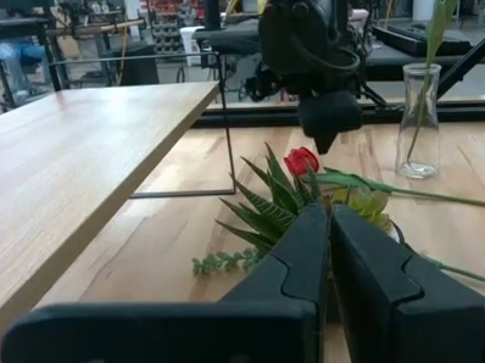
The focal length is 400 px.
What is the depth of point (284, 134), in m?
0.77
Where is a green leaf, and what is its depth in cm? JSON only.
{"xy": [282, 217], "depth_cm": 29.8}
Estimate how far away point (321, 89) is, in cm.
39.2
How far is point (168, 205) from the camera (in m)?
0.54
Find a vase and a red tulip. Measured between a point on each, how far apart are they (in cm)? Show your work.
Vase: pixel (417, 160), depth ≈ 55.2 cm
Red tulip: pixel (301, 158), depth ≈ 56.0 cm
Difference across the image ≈ 16.2 cm
Depth difference = 56.0 - 55.2 = 0.8 cm
Distance = √(difference across the image² + depth difference²) = √(16.2² + 0.8²) = 16.2 cm
